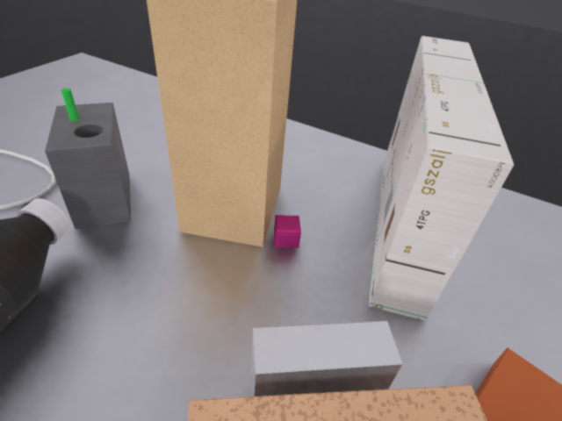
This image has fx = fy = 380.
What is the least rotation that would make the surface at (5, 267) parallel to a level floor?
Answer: 56°.
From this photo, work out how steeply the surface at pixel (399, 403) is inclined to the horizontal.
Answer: 0°.
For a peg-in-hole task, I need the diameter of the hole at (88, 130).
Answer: 1.9 centimeters.
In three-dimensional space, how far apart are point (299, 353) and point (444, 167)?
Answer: 11.2 centimeters.
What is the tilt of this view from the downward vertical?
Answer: 49°.
